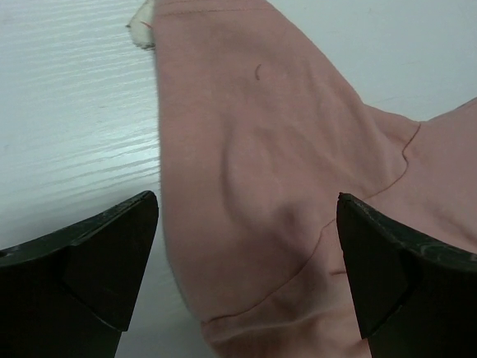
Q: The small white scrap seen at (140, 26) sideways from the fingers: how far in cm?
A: Seen from the wrist camera, the small white scrap seen at (140, 26) is offset from the fingertips by 5.9 cm left.
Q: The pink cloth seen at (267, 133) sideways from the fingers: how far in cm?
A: Seen from the wrist camera, the pink cloth seen at (267, 133) is offset from the fingertips by 1.1 cm right.
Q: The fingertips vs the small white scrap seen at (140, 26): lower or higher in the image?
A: In the image, the fingertips appear lower than the small white scrap seen at (140, 26).
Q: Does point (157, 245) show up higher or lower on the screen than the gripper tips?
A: Point (157, 245) is lower in the picture.
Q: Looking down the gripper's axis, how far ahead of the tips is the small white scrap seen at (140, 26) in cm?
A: Along where the gripper points, the separation between its tips and the small white scrap seen at (140, 26) is 8.8 cm.
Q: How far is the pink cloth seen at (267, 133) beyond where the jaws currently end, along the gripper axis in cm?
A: The fingertips would draw level with the pink cloth seen at (267, 133) after a forward move of 5.2 cm.
